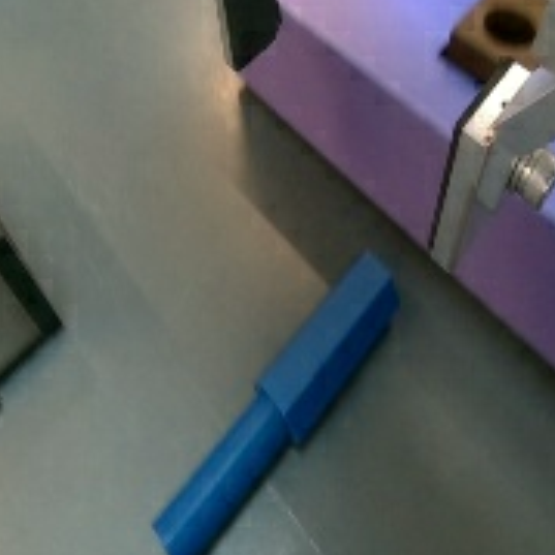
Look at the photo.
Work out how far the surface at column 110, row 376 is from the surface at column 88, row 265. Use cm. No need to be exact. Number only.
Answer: 4
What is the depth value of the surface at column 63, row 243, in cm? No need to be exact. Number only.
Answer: 22
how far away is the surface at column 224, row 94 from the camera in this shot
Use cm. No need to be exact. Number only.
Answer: 25
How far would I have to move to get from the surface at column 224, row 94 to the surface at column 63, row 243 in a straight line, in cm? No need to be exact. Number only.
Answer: 9
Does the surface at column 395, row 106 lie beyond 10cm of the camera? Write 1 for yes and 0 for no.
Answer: 1
